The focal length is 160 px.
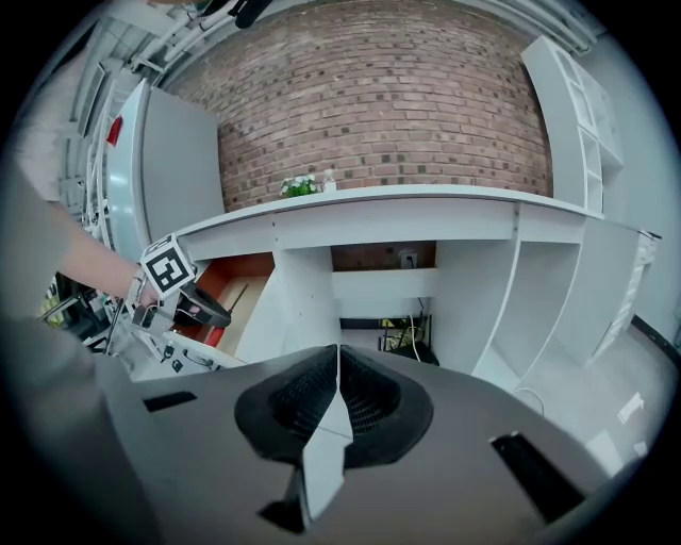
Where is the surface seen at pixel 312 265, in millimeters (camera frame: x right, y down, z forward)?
(-96, -13, 522)

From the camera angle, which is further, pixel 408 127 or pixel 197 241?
pixel 408 127

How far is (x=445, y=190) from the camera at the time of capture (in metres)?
0.186

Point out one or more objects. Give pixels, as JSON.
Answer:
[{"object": "brick wall", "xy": [394, 108]}]

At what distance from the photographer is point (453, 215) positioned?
10.06 inches

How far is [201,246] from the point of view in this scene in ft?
1.162

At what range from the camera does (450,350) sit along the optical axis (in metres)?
0.537

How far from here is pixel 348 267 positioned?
868 millimetres

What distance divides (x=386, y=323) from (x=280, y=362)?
92.8cm

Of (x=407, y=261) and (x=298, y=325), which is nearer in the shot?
(x=298, y=325)

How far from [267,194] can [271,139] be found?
1.040ft

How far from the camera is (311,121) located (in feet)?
2.181

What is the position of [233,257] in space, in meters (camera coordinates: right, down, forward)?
(-0.350, -0.041, 0.465)

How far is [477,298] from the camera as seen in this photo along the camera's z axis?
392mm

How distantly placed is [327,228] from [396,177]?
63.8 cm

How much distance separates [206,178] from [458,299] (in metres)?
1.336

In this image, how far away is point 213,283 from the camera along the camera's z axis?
1.435ft

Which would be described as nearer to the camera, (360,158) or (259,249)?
(259,249)
